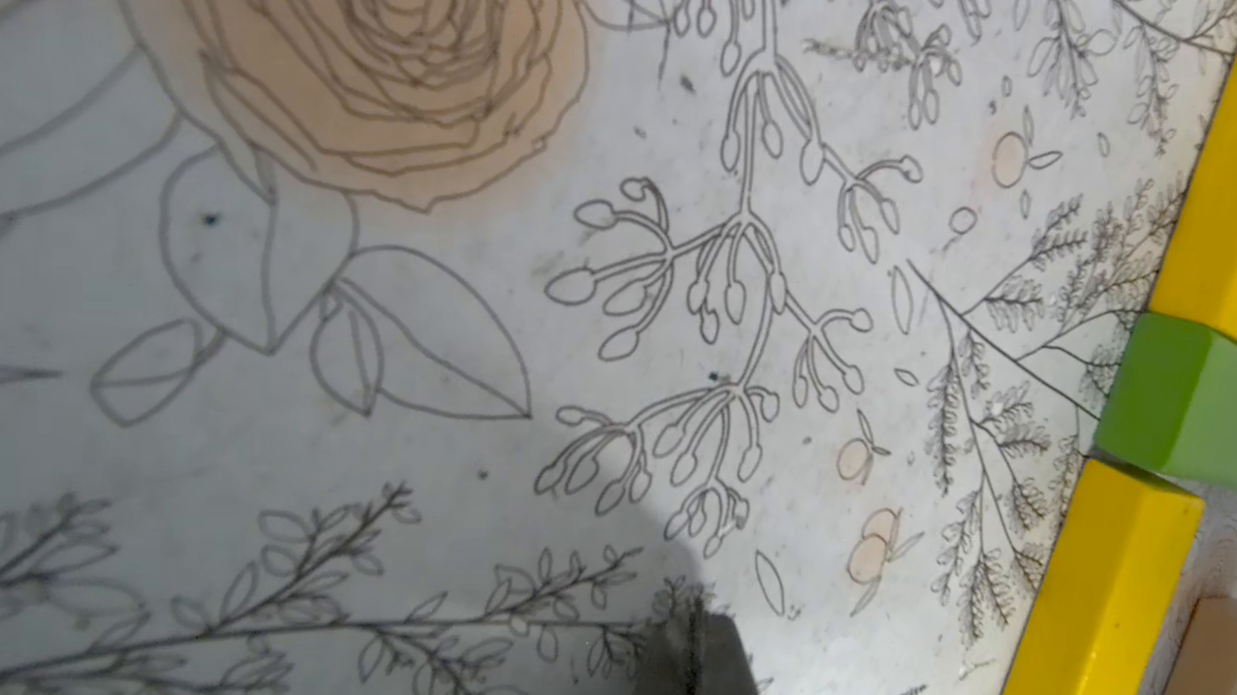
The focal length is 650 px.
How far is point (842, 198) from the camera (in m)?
0.10
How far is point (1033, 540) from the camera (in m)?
0.14
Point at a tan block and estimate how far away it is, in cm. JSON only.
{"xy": [1230, 645], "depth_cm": 19.0}
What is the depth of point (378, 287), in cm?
6.6
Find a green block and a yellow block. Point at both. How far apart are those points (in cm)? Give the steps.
Green block: pixel (1205, 402), depth ≈ 13.5 cm
Yellow block: pixel (1133, 520), depth ≈ 13.5 cm
Gap across the image ≈ 2.7 cm
Depth gap = 13.5 − 13.5 = 0.0 cm
Total distance = √(gap across the image² + depth gap²) = √(2.7² + 0.0²) = 2.7 cm
